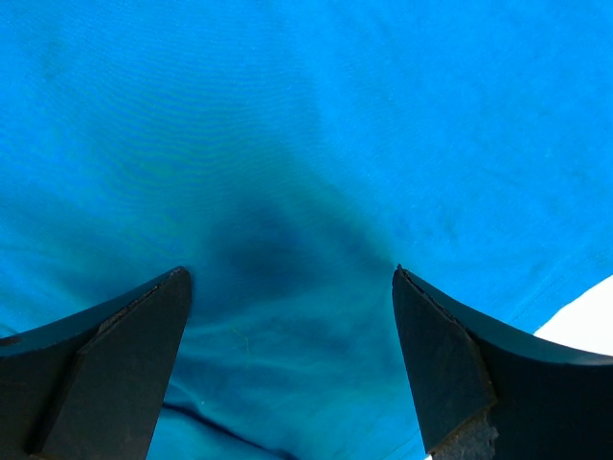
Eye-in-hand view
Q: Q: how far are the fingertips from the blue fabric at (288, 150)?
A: 5.0 cm in a straight line.
